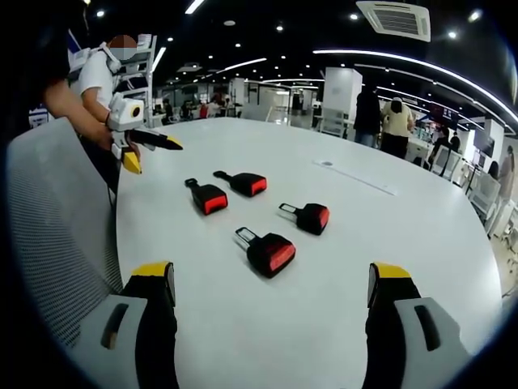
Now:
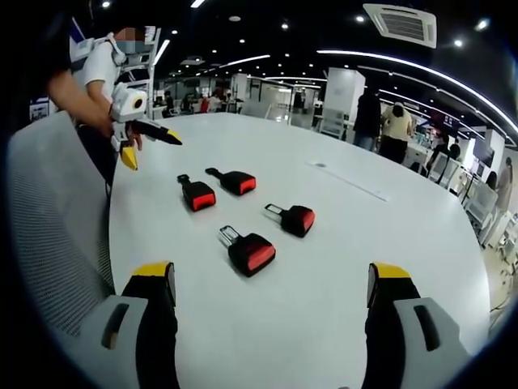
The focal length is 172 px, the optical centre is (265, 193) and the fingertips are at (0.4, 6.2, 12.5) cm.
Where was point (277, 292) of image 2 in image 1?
[295, 292]
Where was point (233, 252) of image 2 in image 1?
[252, 254]
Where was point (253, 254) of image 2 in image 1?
[274, 254]
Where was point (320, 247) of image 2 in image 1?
[338, 244]
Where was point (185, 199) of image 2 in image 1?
[196, 203]
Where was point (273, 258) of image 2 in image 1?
[293, 258]
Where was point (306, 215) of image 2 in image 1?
[321, 213]
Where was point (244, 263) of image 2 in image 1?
[266, 264]
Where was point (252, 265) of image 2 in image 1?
[274, 266]
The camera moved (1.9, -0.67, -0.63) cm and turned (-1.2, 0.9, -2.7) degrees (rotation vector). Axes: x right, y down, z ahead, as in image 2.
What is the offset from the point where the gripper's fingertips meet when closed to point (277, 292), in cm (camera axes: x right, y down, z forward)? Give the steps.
Match in image 1: (295, 292)
Lens distortion: too large to triangulate
Depth by eye: about 18.8 cm
Right of the camera: about 1.4 cm
Down from the camera: about 12.2 cm
Offset = (right, down, depth) - fingertips = (1.4, 12.2, 18.8) - (0.4, 6.2, 12.5) = (1.0, 6.0, 6.3) cm
Would closing now pinch that exact spot? no
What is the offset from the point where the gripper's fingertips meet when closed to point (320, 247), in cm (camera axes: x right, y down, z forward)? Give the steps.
Match in image 1: (338, 244)
Lens distortion: too large to triangulate
Depth by eye: about 26.2 cm
Right of the camera: about 9.0 cm
Down from the camera: about 8.8 cm
Offset = (right, down, depth) - fingertips = (9.0, 8.8, 26.2) - (0.4, 6.2, 12.5) = (8.6, 2.6, 13.7) cm
Would closing now pinch that exact spot? no
